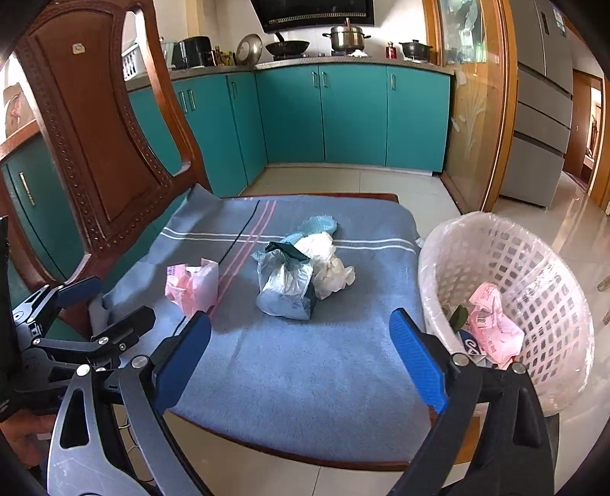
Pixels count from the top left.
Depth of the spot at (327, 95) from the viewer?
around 1.24 metres
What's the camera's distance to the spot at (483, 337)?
around 0.24 metres
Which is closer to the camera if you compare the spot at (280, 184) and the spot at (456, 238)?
the spot at (456, 238)
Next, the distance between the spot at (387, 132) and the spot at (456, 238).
around 1.34 metres
